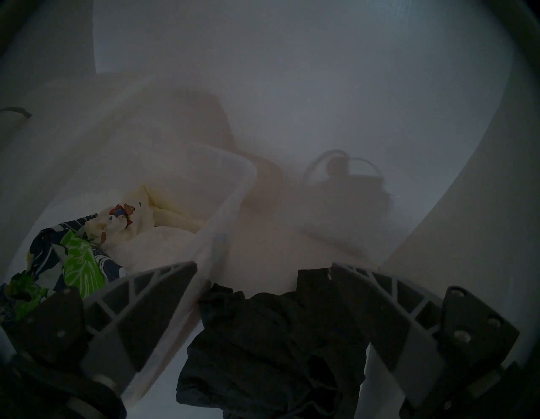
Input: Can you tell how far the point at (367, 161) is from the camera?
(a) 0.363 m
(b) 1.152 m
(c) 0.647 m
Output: a
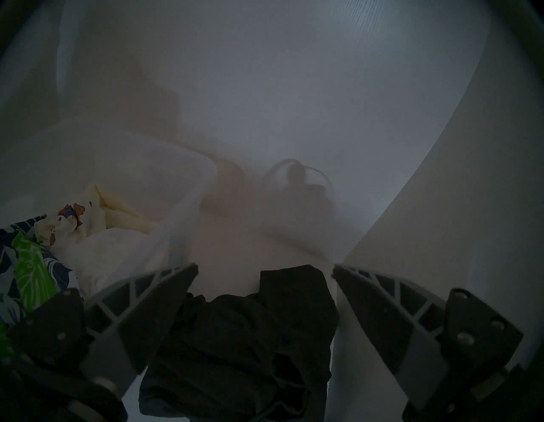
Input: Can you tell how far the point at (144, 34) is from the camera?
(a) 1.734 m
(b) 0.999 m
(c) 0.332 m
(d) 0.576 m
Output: c
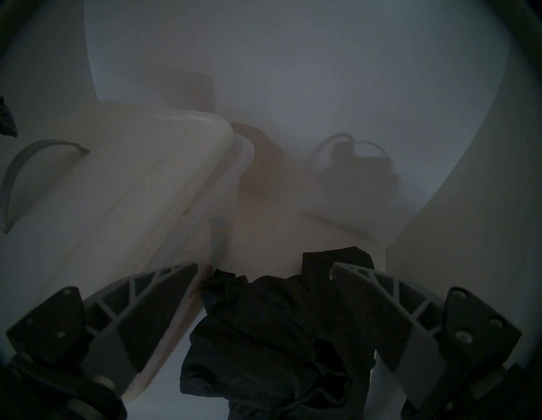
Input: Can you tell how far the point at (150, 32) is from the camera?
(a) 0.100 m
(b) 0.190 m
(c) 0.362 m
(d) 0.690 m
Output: c
